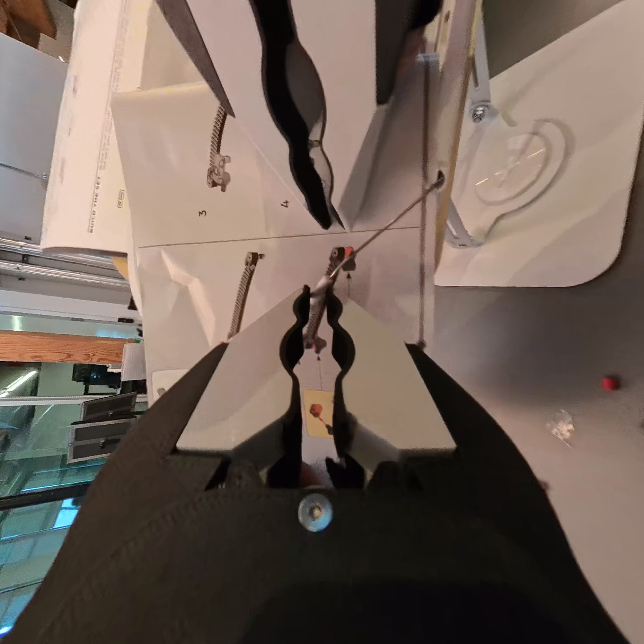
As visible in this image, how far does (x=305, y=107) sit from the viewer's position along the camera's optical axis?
0.12 metres

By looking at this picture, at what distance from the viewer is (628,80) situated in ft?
0.70

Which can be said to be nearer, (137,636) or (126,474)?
(137,636)

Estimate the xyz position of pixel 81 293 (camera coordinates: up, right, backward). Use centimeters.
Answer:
(35.6, -297.1, -339.2)

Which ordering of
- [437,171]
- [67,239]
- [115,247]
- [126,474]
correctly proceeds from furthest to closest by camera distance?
[67,239], [115,247], [437,171], [126,474]

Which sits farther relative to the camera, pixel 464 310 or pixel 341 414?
pixel 464 310

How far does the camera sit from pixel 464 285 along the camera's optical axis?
30.3 centimetres

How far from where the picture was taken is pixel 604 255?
0.704 ft

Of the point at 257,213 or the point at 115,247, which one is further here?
the point at 115,247

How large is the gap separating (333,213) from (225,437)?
117 millimetres

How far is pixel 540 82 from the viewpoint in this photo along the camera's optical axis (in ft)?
0.86

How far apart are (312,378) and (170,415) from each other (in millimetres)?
122

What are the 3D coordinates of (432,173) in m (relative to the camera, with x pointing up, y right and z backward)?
(0.073, 0.054, -0.136)

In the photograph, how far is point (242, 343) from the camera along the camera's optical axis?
9.4 centimetres

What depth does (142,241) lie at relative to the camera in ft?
0.59

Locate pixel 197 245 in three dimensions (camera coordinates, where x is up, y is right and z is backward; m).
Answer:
(0.049, -0.079, -0.174)

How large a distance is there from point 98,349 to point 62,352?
0.21 m

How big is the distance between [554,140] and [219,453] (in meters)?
0.35

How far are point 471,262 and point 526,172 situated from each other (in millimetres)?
89

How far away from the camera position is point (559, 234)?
0.784 feet

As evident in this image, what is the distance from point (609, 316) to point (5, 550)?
650.6cm

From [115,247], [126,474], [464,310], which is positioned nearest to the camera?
[126,474]

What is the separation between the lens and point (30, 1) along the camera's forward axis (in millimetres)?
4185
